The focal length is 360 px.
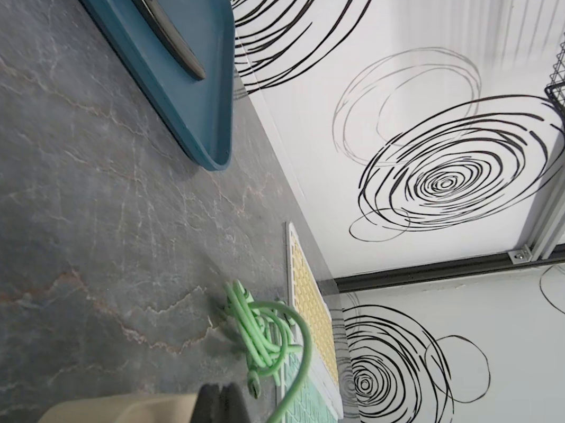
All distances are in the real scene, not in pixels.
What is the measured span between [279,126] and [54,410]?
45.4 centimetres

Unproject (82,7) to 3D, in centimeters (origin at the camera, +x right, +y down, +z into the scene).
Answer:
(-8.3, -8.0, 13.3)

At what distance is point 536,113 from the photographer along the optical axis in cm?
55.5

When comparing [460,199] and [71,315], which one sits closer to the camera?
[71,315]

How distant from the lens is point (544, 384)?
0.785m

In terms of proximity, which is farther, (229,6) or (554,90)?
(554,90)

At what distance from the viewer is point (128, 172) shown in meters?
0.145

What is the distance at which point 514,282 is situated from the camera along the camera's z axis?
88.2 centimetres

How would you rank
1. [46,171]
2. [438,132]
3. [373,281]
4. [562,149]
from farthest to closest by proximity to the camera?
[373,281] > [562,149] > [438,132] > [46,171]

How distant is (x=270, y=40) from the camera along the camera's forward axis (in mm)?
404

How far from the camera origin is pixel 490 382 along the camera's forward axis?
0.805 metres

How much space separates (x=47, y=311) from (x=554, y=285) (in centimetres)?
99.5

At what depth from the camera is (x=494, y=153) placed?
2.026ft

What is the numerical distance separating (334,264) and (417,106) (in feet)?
1.465

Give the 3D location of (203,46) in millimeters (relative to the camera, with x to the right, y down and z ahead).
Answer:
(-62, -119, 261)

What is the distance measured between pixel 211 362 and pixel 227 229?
88 mm

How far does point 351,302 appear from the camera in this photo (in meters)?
0.940

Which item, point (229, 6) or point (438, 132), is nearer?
point (229, 6)

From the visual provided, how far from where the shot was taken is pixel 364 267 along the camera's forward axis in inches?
35.74

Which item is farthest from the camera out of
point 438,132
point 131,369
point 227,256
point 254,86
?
point 438,132

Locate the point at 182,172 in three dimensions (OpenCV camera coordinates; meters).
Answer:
(-0.058, -0.021, 0.196)

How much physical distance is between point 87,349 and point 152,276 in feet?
0.149
